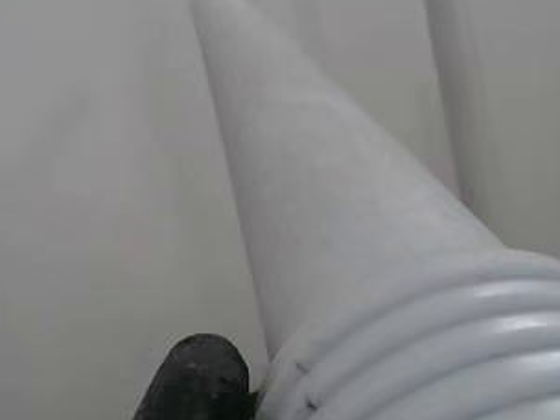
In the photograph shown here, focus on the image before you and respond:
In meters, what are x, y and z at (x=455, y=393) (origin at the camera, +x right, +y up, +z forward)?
(0.015, -0.016, 0.066)

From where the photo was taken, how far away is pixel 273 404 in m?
0.075

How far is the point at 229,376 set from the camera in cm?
7.9

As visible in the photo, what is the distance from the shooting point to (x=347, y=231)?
0.317ft

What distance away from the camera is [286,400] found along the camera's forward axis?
74 millimetres

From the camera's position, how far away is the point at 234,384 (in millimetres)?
78

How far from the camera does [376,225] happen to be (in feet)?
0.317

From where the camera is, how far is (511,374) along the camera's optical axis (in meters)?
0.068

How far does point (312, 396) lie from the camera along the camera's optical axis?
0.233ft

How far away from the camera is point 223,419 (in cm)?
6.9
